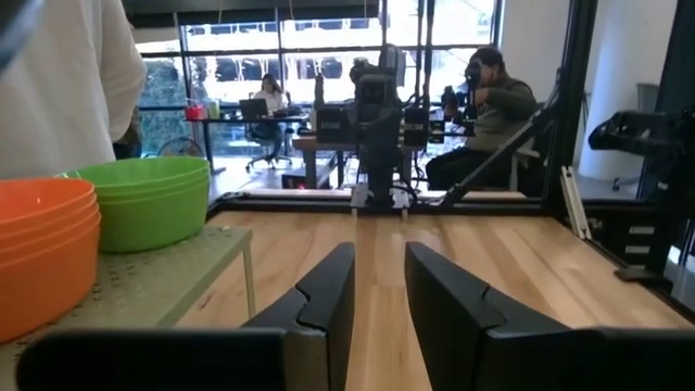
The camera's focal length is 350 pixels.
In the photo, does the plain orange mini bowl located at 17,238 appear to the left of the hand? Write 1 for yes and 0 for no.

1

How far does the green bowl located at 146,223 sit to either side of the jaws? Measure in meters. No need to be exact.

left: 0.17 m

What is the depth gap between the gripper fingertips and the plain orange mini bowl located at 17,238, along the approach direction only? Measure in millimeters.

54 mm

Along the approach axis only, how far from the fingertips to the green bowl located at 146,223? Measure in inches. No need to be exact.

6 in

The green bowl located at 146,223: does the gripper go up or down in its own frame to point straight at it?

down

